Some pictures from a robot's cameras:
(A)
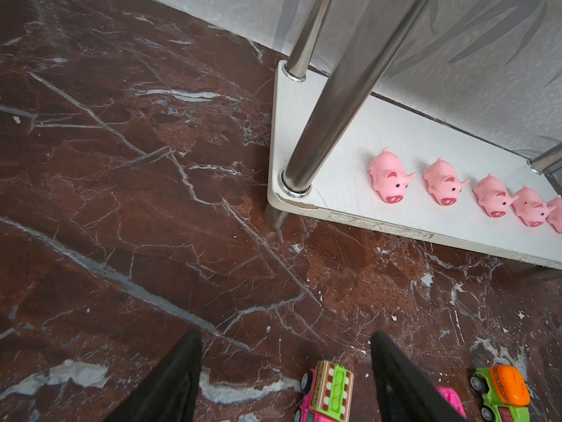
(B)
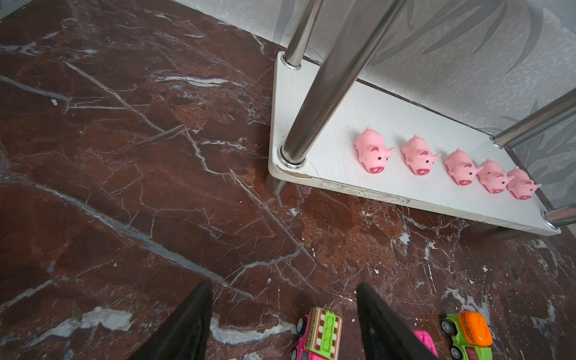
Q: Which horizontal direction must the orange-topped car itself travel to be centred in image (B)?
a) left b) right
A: a) left
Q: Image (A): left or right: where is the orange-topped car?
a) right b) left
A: a) right
